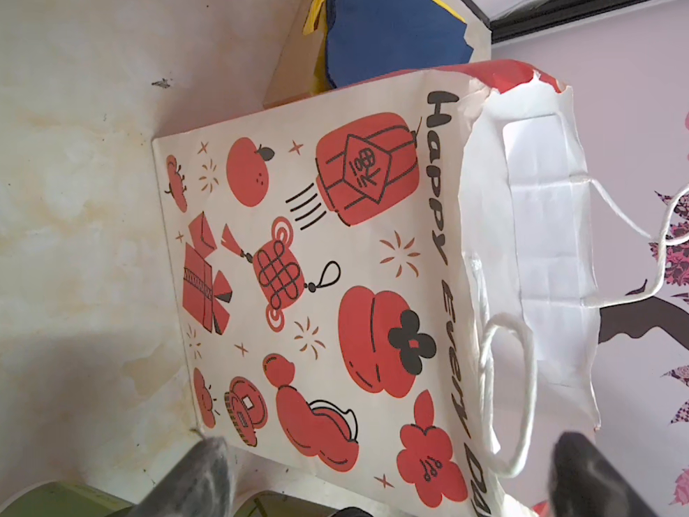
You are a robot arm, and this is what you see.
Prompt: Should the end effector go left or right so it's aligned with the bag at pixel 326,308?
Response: Left

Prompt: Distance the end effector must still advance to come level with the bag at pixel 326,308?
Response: About 5.7 inches

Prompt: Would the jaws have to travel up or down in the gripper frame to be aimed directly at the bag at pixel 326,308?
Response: Down

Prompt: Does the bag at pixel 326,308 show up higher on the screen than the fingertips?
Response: Yes

